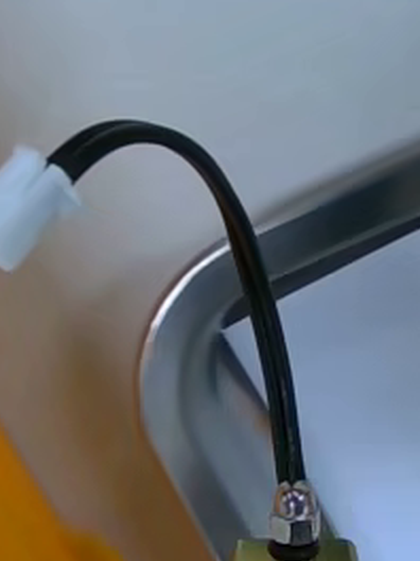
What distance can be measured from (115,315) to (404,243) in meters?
0.074

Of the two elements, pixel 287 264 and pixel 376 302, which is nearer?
pixel 287 264

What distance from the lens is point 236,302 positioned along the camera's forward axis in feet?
0.636

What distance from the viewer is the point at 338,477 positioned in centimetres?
22.0

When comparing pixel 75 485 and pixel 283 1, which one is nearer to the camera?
pixel 283 1

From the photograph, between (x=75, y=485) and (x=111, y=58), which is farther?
(x=75, y=485)

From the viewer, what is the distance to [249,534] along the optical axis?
192 mm

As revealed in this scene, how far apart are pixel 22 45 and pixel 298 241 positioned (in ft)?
0.257

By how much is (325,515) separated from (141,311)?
0.244 ft

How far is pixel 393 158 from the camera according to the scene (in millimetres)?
197

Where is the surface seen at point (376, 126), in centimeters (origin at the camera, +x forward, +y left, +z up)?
(19.5, -4.0, 3.7)

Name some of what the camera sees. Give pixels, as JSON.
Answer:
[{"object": "black cable", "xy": [232, 234]}]

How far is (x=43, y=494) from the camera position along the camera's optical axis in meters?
0.224

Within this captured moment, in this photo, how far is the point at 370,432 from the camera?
0.708 feet

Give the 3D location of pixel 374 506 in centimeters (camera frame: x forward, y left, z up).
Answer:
(22.3, -4.4, -6.1)

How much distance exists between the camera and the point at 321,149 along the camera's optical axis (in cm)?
19.7

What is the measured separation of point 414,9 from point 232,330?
0.087 metres

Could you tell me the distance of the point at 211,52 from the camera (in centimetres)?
19.2
